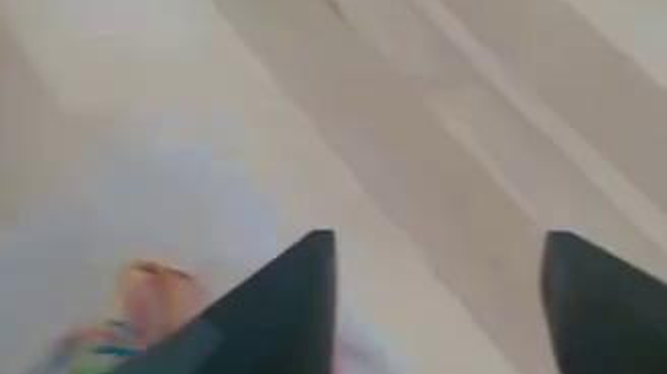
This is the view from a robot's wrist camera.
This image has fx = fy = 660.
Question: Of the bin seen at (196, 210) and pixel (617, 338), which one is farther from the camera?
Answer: The bin seen at (196, 210).

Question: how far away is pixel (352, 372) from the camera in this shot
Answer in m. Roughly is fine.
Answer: 0.26 m.

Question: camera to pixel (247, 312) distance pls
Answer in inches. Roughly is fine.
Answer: 3 in.

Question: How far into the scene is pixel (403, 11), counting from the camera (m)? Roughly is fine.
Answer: 0.35 m.

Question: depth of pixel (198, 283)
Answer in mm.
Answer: 290 mm.

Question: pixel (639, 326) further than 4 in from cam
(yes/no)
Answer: No.

